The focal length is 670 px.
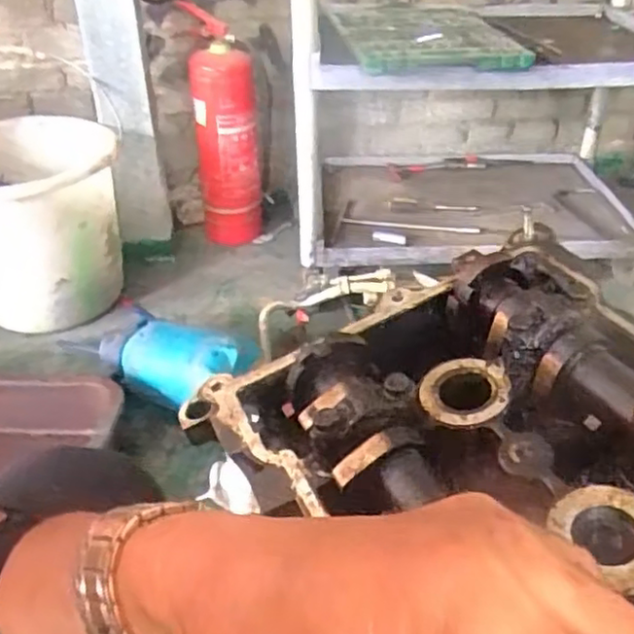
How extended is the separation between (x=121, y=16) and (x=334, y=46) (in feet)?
1.268

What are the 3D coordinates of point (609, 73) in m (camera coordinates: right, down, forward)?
(0.471, -0.391, 1.029)

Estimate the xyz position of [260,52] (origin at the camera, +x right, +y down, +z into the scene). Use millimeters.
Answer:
(-115, -561, 1405)

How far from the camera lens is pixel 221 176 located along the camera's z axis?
139.4cm

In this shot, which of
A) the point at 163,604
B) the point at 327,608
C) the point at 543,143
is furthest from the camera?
the point at 543,143

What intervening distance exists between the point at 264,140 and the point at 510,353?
4.269 feet

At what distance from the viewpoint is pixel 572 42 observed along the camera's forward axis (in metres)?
1.315

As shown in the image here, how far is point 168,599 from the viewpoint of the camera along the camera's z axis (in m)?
0.183

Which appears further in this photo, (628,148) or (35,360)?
(628,148)

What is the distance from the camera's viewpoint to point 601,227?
4.118 ft

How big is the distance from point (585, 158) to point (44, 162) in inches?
44.96

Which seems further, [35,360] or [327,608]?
[35,360]

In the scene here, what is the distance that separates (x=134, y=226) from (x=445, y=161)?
2.288ft

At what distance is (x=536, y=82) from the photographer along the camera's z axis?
1.039m

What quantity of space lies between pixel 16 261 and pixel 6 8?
1.660 feet

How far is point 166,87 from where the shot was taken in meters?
1.351

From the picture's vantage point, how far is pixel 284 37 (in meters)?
1.388

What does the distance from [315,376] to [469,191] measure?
3.883 ft

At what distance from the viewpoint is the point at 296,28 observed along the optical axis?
1001 mm

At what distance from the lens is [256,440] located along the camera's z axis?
30.3 cm

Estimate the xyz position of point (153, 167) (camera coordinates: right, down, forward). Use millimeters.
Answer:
(-316, -295, 1325)

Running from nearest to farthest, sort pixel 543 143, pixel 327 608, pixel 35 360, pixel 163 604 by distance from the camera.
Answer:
pixel 327 608 → pixel 163 604 → pixel 35 360 → pixel 543 143
